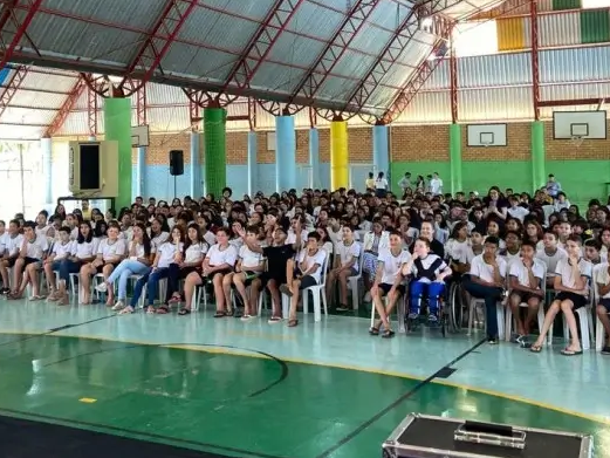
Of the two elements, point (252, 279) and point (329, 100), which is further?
point (329, 100)

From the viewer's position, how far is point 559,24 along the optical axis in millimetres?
25582

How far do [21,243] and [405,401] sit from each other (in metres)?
7.23

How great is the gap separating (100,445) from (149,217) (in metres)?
8.03

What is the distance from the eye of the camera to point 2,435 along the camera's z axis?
13.9 ft

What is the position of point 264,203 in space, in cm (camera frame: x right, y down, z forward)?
(-77, -48, 1387)

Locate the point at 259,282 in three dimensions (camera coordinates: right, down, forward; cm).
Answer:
(-55, 64, 890)

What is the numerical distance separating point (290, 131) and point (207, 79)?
15.2 feet

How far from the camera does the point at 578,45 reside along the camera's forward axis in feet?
83.3

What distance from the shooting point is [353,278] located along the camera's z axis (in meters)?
9.75

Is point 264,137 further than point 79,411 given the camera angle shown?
Yes

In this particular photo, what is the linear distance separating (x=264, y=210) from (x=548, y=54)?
16.9 m

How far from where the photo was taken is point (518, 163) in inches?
1033

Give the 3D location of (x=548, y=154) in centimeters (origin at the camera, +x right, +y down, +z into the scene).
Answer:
(829, -256, 2584)

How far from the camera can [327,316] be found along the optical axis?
9.01m

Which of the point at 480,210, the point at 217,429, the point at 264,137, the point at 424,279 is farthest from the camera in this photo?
the point at 264,137

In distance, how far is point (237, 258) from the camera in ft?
30.1

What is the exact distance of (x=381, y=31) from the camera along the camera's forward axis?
78.2ft

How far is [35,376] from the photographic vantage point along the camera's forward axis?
6.21 metres

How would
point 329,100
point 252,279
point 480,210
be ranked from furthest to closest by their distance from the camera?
point 329,100, point 480,210, point 252,279

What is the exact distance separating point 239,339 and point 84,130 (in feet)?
86.8

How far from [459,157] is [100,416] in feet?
76.5

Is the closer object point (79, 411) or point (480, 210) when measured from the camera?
point (79, 411)
